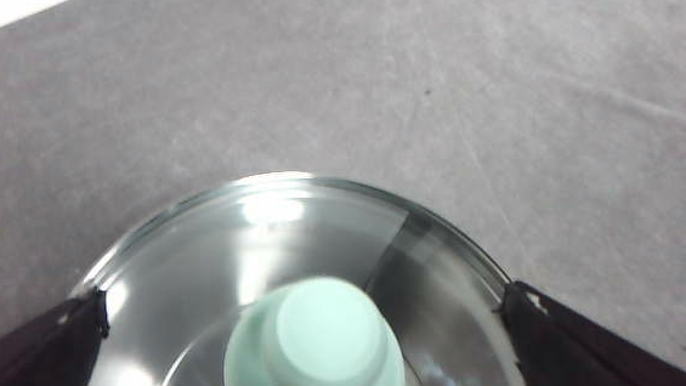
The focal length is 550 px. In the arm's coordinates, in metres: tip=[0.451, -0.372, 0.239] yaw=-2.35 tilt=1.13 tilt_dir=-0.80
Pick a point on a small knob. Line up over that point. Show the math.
Small knob: at (315, 370)
Going straight down, the gripper lands at: (308, 328)
Error right in the picture ≈ 0.001 m
Error up in the picture ≈ -0.008 m
Picture right, in the arm's axes = (cos(yaw), sin(yaw)) = (cos(-2.35), sin(-2.35)) = (-0.703, -0.711)
Picture up, in the arm's axes = (-sin(yaw), cos(yaw)) = (0.711, -0.703)
Move = error right × picture right + error up × picture up = 0.001 × (-0.703, -0.711) + (-0.008) × (0.711, -0.703) = (-0.006, 0.005) m
Target = tip + move = (0.451, -0.372) + (-0.006, 0.005) = (0.445, -0.367) m
Distance to move = √((-0.006)² + 0.005²) = 0.008 m
Lined up before moving (within 0.02 m)? 0.008 < 0.02, so yes
